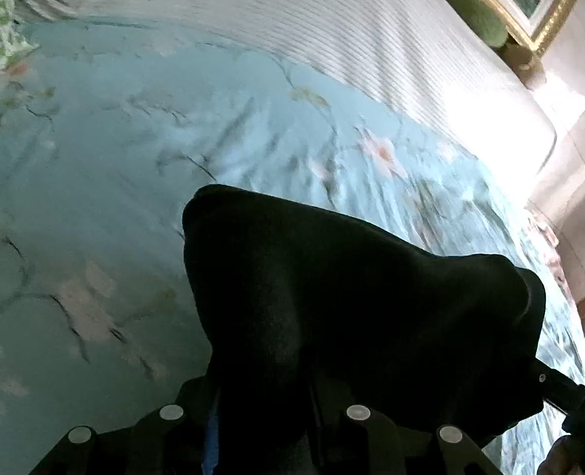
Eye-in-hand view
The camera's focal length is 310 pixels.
Estimate how far from the lens the spot at pixel (438,155) is. Measure in inches. Answer: 23.6 in
Looking at this photo, what's the depth of the spot at pixel (206,162)? Measure in inches. Answer: 11.8 in
How much distance lies between the spot at pixel (275,320) and the spot at pixel (431,153), point to point? Measure in inches. Answer: 23.6 in
So which is further, the spot at pixel (275,320) or the spot at pixel (431,153)? Answer: the spot at pixel (431,153)
Between the spot at pixel (36,331) and the spot at pixel (72,214), which is nearer the lens? Answer: the spot at pixel (36,331)
Find out if the spot at pixel (405,455) is farther than 1.4 in from the camera
(yes/no) Answer: yes
Judging from the image, how far is the spot at pixel (438,155) from the spot at pixel (36,331)? Measure in inches. Answer: 27.6 in
